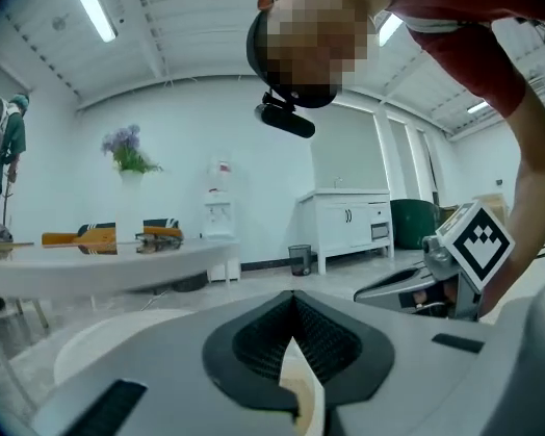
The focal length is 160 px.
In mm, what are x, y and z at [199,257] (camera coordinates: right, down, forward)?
(-84, 45, 171)

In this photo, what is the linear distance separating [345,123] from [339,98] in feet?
1.73

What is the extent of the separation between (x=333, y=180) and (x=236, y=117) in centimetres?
158.3

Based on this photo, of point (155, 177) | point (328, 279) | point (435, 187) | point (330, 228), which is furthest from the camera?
point (435, 187)

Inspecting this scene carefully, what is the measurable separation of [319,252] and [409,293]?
4.368ft

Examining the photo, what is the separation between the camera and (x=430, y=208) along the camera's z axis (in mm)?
1437

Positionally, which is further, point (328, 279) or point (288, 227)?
point (288, 227)

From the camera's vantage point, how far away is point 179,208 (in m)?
1.71

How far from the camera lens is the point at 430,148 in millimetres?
2547

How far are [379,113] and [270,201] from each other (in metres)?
2.81

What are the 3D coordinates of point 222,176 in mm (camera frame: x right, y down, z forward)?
(-508, -413, 1532)

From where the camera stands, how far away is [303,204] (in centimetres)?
177.0

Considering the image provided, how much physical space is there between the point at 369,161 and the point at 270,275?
2301mm

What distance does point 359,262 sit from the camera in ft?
5.19

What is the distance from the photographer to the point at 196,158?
178.2cm

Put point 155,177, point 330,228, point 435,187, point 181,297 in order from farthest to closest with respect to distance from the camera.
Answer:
point 435,187 → point 155,177 → point 330,228 → point 181,297

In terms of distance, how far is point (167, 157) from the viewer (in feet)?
5.71

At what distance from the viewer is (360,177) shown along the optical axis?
215.1 centimetres

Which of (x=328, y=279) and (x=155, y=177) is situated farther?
(x=155, y=177)

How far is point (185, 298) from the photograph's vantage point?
1.04 metres

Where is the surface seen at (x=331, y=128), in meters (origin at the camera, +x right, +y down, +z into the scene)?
(0.895, -1.411, 2.158)

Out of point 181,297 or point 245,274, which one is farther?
point 245,274

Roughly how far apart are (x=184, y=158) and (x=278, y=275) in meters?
1.73
